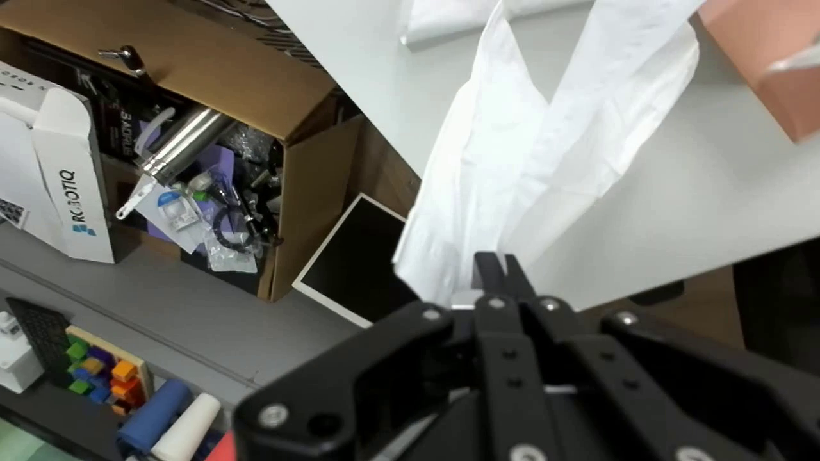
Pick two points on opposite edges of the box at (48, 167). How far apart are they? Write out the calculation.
True size ≈ 44.7 cm
Edges: (36, 76), (59, 250)
Size in pixels = √((59 - 36)² + (250 - 76)²) = 176 px
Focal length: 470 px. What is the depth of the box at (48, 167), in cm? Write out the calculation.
Distance from the camera = focal length × true size / size in pixels = 470 × 44.7 / 176 = 119.4 cm
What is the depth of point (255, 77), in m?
1.059
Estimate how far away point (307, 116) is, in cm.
101.8
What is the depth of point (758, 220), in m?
0.508
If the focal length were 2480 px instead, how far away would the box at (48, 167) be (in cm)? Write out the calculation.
Distance from the camera = focal length × true size / size in pixels = 2480 × 44.7 / 176 = 629.9 cm
